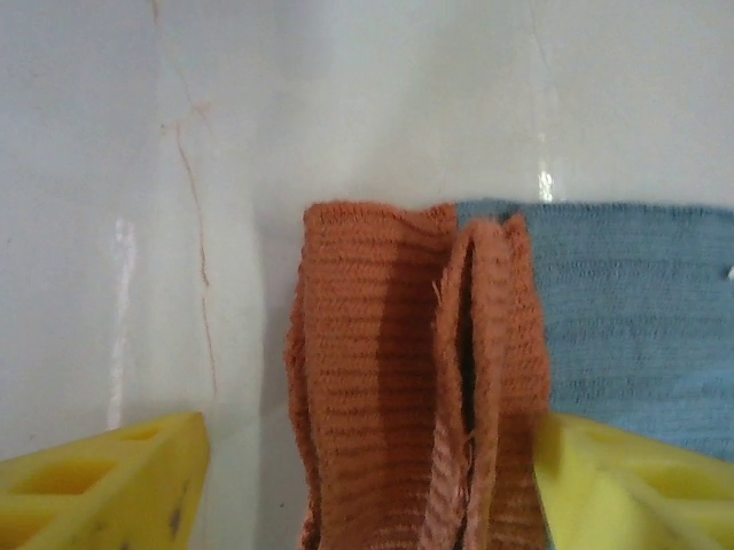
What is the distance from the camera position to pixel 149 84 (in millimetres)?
105

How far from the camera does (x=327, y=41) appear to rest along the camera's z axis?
0.112m

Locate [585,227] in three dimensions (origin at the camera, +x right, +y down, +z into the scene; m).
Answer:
(0.056, -0.012, 0.113)

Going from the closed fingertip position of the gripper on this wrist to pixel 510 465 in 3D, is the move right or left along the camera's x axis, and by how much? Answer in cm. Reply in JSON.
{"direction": "right", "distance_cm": 2.9}

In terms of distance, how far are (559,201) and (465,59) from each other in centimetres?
4.4

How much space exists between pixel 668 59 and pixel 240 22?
11.4cm

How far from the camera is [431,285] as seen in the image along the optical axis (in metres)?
0.097

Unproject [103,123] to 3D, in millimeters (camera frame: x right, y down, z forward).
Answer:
(-60, -35, 103)

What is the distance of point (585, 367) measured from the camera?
0.109 meters

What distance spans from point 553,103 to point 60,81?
0.120 meters

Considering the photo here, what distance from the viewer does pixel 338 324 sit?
0.089 metres

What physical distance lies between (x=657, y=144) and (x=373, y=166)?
3.02 inches

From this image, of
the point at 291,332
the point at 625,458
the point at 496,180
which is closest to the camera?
the point at 625,458

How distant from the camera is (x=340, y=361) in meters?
0.088

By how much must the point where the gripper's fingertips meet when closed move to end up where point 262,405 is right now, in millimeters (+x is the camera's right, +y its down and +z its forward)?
(-24, -5, 5)

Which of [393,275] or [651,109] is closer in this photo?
[393,275]

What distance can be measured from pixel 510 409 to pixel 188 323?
0.072 meters

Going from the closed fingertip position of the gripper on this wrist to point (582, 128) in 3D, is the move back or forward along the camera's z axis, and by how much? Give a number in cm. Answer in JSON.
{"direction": "forward", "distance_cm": 2.3}

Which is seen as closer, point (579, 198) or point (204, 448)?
point (204, 448)

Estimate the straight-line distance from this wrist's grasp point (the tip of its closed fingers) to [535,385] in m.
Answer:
0.036

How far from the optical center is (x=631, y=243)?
0.374 feet

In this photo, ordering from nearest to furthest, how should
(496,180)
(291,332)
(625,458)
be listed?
(625,458), (291,332), (496,180)

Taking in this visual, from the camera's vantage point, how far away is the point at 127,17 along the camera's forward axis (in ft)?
0.350

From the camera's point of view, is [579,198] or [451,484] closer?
[451,484]

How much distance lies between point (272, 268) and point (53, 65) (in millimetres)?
69

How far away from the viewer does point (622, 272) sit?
0.113 meters

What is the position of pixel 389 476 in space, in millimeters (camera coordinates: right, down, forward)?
(5, 41, 92)
